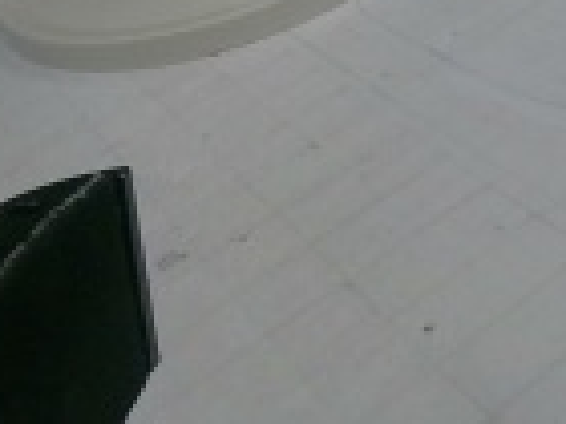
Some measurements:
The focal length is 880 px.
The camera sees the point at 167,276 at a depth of 0.251 m.
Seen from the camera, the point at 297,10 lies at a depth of 0.337 m.
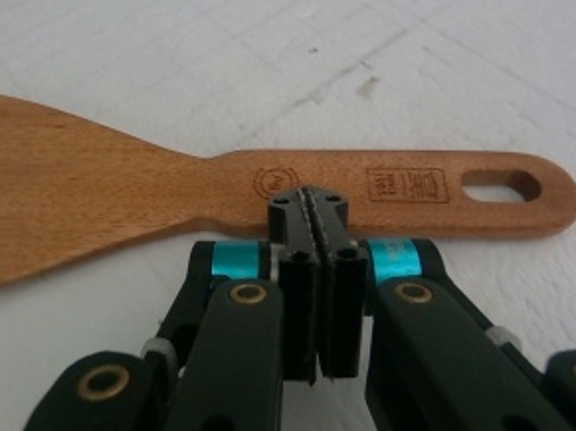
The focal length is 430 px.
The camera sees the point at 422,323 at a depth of 0.062 m.
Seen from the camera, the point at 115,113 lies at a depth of 0.133 m.
